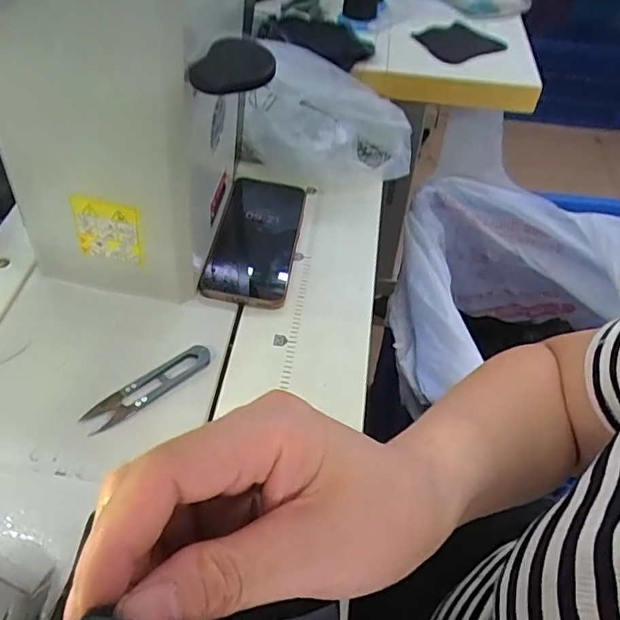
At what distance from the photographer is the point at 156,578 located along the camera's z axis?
15.0cm

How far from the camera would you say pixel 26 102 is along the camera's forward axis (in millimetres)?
332

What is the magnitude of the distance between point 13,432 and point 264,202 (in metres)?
0.345

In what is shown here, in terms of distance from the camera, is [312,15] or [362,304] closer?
[362,304]

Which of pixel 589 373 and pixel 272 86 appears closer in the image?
pixel 589 373

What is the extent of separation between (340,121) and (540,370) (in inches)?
13.02

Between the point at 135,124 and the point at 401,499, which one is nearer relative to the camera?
the point at 401,499

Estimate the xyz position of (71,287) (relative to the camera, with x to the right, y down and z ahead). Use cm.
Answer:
(-19.8, -1.9, 44.2)

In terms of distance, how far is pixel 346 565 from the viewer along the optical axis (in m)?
0.165

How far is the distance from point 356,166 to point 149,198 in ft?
0.840

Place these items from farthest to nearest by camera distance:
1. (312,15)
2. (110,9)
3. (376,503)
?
(312,15) > (110,9) > (376,503)

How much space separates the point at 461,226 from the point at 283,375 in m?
0.547

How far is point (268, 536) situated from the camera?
0.162m

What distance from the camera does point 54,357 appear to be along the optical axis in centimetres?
40.2

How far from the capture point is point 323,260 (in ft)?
1.664

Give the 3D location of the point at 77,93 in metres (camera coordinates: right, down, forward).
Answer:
(-0.140, -0.130, 0.321)

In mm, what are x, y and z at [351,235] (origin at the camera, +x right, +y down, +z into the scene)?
(43, -76, 543)

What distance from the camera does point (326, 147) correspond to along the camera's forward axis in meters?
0.529

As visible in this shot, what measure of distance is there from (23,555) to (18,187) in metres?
0.245

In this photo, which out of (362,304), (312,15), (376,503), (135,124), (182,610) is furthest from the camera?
(312,15)

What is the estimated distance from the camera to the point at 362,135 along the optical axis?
583mm

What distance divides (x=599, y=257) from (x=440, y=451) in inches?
29.56

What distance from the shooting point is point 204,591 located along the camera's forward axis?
150 millimetres
